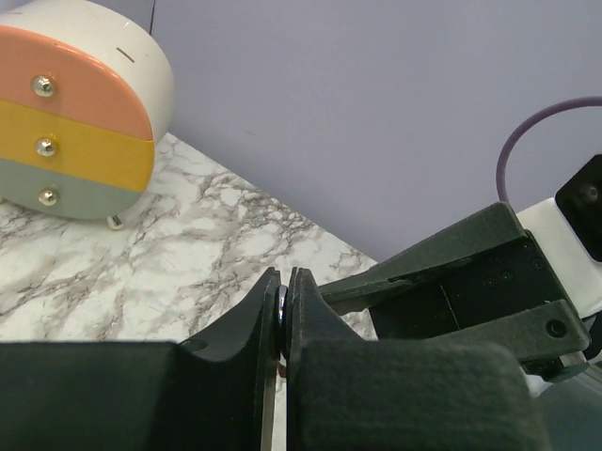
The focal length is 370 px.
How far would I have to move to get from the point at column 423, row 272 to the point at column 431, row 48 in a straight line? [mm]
516 mm

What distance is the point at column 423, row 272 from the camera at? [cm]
18.4 cm

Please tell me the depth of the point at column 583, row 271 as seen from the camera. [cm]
17.7 cm

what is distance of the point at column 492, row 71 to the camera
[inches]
22.1 in

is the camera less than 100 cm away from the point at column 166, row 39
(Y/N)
Y

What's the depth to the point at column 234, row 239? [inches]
25.0 in

